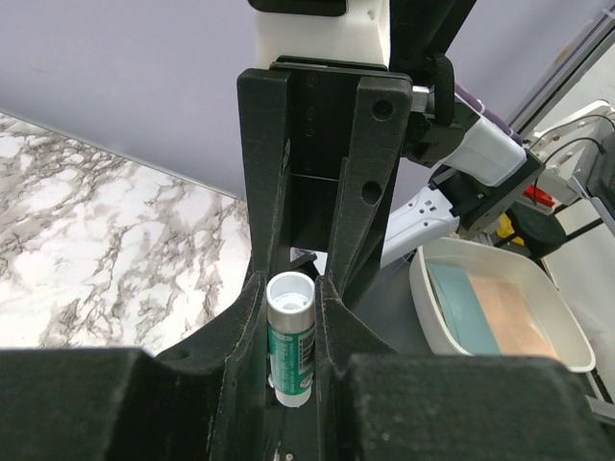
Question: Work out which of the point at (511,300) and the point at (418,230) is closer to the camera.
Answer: the point at (418,230)

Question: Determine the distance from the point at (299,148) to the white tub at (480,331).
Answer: about 682 mm

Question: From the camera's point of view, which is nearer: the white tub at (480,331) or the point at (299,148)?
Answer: the point at (299,148)

